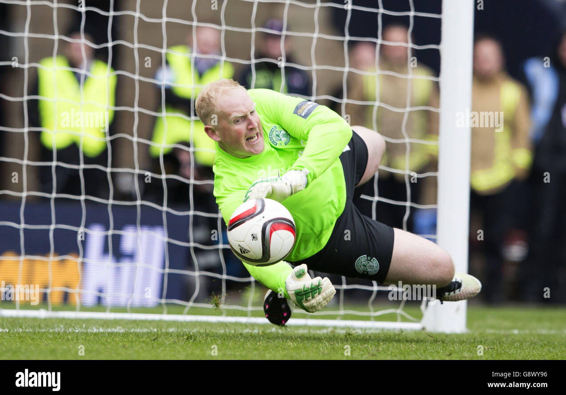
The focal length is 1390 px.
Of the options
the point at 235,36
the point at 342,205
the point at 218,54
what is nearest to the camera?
the point at 342,205

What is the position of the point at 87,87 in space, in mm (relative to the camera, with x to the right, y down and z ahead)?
(-1936, -1096, 13804)

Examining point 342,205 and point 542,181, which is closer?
point 342,205

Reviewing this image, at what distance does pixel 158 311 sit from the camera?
467 inches

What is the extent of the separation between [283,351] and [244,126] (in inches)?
51.1

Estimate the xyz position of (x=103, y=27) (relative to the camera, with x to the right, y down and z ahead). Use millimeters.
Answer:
(-1968, -1865, 15281)

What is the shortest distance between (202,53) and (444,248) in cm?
447

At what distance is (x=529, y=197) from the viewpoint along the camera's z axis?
15.0 metres

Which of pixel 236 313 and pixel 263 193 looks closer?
pixel 263 193

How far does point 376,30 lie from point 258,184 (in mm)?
9639

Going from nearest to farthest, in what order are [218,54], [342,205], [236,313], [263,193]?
1. [263,193]
2. [342,205]
3. [236,313]
4. [218,54]

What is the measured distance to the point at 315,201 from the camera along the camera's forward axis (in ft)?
25.2

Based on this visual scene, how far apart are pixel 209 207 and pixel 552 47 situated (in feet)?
14.9

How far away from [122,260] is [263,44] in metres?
3.04

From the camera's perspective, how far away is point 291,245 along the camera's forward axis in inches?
269

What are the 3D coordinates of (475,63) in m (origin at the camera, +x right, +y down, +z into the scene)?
(1.99, -1.38, 14.38)

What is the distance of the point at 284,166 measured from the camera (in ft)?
25.6

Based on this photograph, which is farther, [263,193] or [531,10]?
[531,10]

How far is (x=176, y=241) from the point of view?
13.1 m

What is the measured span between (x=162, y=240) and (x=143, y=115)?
12.8 ft

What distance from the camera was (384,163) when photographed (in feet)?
46.2

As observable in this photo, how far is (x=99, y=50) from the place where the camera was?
594 inches

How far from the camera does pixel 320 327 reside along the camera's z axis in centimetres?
1019
